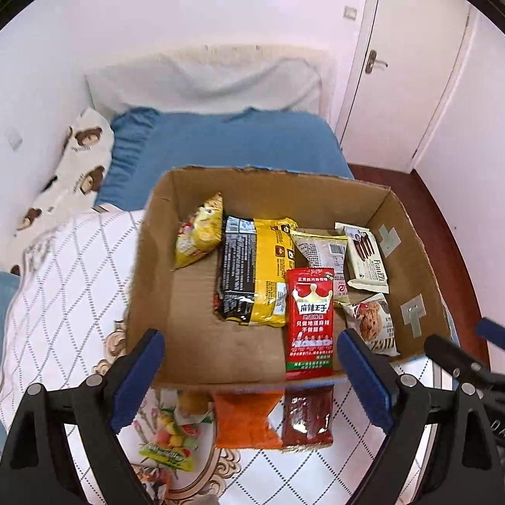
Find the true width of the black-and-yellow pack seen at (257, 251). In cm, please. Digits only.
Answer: 7.9
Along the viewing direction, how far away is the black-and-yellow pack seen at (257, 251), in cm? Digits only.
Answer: 28.5
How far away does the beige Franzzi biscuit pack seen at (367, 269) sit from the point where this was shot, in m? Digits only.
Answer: 0.289
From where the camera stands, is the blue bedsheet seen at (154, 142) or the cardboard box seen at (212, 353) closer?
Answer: cardboard box
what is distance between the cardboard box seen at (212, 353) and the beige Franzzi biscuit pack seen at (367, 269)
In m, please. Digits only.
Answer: 0.222
